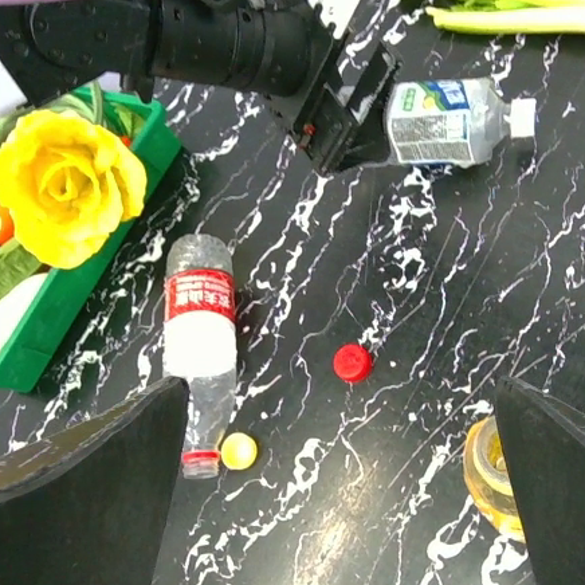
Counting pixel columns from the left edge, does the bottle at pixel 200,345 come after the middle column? No.
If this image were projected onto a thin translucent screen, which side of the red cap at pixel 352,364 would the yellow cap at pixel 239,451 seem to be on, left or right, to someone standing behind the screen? Right.
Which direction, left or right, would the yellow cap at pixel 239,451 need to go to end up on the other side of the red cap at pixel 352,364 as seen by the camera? Right.
